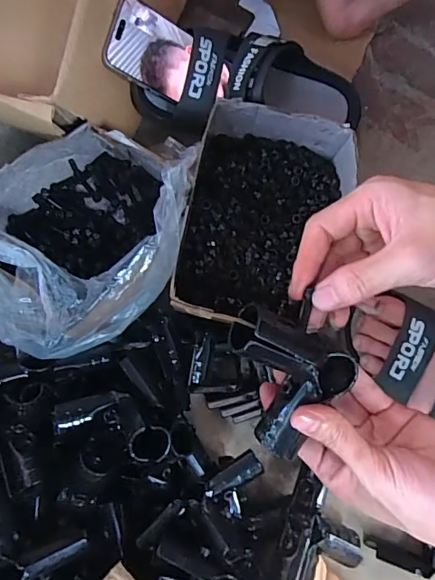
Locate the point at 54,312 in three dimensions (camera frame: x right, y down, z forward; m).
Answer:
(-0.135, 0.018, 0.364)

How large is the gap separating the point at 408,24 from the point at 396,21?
0.016 m

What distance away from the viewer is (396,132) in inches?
20.91

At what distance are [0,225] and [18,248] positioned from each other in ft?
0.393

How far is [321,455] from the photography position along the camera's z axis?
1.023 feet

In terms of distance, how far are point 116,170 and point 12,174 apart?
0.393 feet

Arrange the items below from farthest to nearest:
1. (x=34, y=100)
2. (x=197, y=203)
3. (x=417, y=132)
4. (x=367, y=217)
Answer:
(x=417, y=132) → (x=197, y=203) → (x=34, y=100) → (x=367, y=217)

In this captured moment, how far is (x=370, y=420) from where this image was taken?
317 millimetres

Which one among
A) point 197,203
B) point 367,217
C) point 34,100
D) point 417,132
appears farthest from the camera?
point 417,132

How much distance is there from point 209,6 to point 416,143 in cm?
29.2

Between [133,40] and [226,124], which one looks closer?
[133,40]

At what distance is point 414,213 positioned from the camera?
25.7 centimetres

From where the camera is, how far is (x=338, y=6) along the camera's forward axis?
0.502 m

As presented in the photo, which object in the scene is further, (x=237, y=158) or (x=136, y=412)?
(x=237, y=158)

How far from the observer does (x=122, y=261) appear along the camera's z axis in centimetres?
36.2

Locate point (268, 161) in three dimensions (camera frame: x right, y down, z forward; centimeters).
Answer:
(5.3, -13.7, 47.0)

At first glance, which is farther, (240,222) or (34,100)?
(240,222)

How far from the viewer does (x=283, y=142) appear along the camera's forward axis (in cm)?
47.3

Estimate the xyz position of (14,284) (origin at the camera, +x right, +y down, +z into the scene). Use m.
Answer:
(-0.178, -0.005, 0.383)

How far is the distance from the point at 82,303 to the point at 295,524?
0.917 ft

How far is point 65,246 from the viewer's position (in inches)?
18.64

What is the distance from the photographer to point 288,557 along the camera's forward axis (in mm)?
412

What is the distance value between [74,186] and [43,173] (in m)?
0.044
